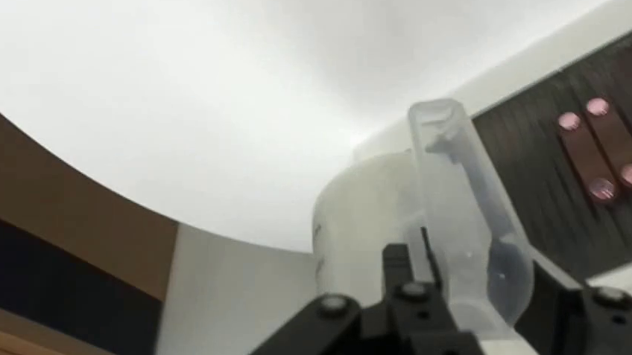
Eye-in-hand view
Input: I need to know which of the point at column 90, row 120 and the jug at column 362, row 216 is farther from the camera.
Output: the point at column 90, row 120
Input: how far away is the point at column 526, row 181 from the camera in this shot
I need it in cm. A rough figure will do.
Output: around 44 cm
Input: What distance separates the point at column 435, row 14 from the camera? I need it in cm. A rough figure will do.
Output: around 49 cm
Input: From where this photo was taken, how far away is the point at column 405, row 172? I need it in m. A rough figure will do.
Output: around 0.20 m
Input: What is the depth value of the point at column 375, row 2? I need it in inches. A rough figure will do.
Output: around 19 in
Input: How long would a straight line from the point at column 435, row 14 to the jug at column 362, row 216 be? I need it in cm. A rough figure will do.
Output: around 35 cm
